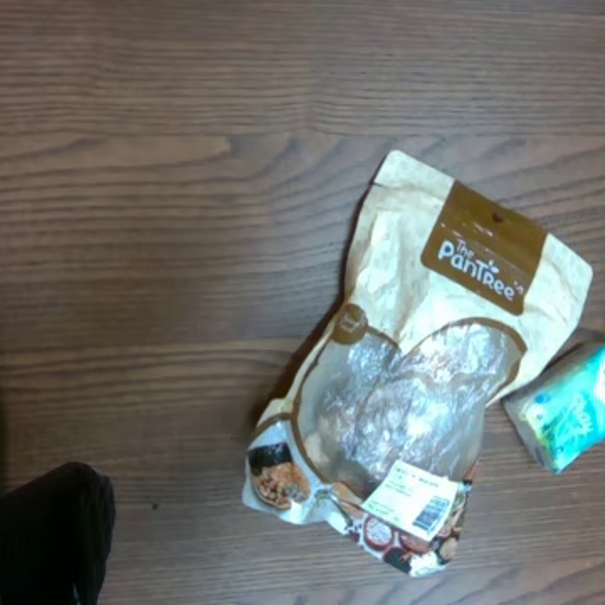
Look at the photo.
the white label sticker aperture needed (millimeters): 43
